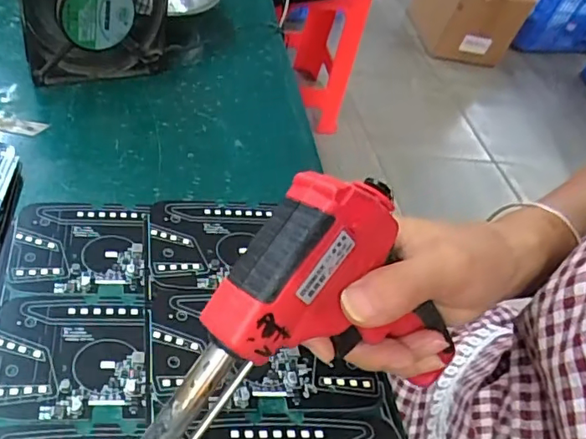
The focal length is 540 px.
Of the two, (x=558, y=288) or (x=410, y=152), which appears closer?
(x=558, y=288)

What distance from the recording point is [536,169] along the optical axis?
6.642 feet

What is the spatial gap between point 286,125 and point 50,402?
0.996ft

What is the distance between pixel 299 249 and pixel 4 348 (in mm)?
181

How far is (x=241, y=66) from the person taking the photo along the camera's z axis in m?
0.537

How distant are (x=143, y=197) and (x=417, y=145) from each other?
1562mm

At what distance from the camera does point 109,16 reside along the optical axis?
1.397 ft

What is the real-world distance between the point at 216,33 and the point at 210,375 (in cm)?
41.4

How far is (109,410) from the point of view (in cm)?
26.9

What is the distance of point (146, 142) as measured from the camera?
0.418 m

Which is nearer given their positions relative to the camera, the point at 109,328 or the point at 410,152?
the point at 109,328

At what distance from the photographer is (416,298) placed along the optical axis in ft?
0.796

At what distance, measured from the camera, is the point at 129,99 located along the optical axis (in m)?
0.455

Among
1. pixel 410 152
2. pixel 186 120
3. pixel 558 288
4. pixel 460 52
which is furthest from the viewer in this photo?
pixel 460 52

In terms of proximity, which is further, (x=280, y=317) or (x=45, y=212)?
(x=45, y=212)

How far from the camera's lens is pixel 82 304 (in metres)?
0.306

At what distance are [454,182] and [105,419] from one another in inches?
67.64

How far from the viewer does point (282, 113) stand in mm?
489

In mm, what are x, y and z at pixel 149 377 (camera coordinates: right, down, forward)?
(-79, 88, 287)

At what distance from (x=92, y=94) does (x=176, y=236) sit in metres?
0.180

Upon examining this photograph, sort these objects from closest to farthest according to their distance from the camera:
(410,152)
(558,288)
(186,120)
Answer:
(558,288)
(186,120)
(410,152)

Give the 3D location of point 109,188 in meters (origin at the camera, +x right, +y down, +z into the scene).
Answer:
(-0.134, -0.023, 0.377)

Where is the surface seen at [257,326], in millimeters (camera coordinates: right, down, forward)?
(-15, 42, 213)
